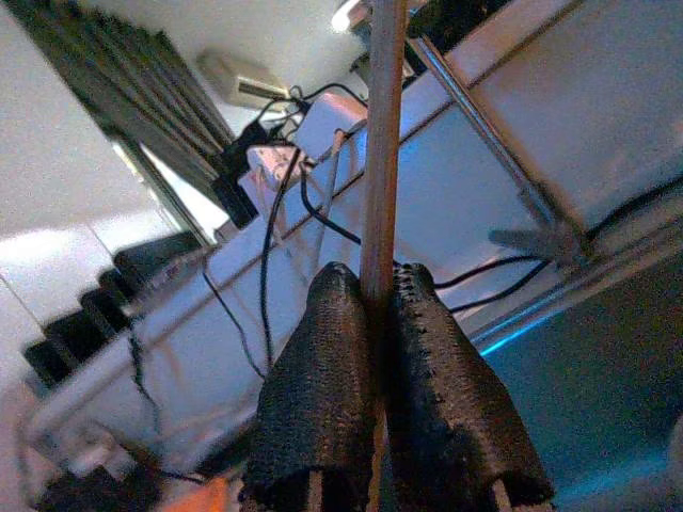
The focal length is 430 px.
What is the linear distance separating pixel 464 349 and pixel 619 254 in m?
0.37

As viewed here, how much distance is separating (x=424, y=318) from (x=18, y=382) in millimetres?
960

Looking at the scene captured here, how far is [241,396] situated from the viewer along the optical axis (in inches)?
22.98

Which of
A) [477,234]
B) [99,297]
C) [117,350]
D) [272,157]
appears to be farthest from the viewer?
[99,297]

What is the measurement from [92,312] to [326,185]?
19.72 inches

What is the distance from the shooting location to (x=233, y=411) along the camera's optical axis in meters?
0.59

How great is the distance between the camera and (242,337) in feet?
1.83

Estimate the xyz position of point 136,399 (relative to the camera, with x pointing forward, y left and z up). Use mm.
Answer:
(650, 315, -231)

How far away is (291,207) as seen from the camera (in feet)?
1.58

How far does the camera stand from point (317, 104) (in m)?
0.43

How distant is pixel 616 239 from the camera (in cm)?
38.7

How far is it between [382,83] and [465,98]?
321mm

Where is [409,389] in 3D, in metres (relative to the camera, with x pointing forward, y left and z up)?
(0.066, -0.011, -0.022)

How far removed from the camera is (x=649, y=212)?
387mm

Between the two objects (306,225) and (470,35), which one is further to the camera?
(306,225)

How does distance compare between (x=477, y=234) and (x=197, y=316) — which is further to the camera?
(x=197, y=316)

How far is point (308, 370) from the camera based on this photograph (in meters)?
0.07

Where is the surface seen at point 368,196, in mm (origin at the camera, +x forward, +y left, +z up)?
(89, -6, 11)

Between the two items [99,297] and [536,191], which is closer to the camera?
[536,191]

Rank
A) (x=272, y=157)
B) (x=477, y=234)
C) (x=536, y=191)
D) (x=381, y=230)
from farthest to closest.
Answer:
(x=272, y=157) > (x=477, y=234) > (x=536, y=191) > (x=381, y=230)

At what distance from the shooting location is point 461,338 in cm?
7.2

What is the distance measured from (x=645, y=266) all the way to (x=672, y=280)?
2.1 centimetres

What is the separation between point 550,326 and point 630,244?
0.10 metres
